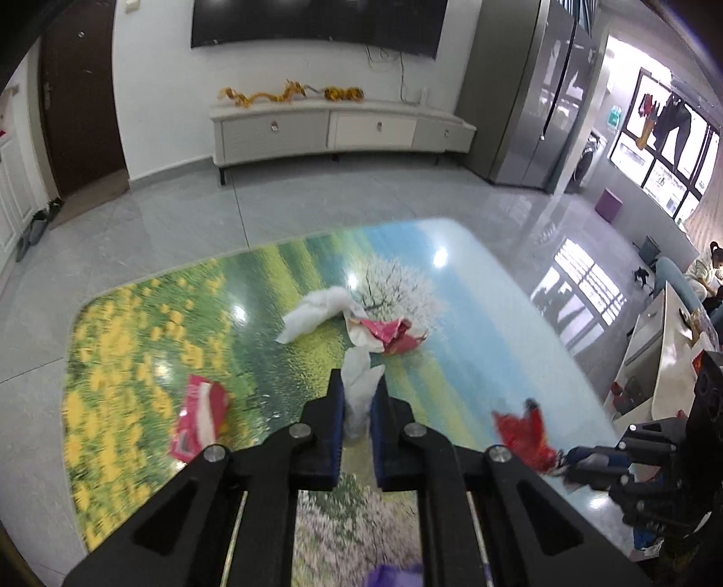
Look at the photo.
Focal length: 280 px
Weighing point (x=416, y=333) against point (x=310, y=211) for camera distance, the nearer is point (x=416, y=333).
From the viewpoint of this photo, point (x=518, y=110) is 52 inches away.
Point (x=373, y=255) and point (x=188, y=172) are 66 inches apart.
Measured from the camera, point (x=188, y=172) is 53 inches away.
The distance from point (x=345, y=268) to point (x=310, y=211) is 39 inches.
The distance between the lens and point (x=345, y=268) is 12 inches.
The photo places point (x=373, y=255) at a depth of 13 inches.
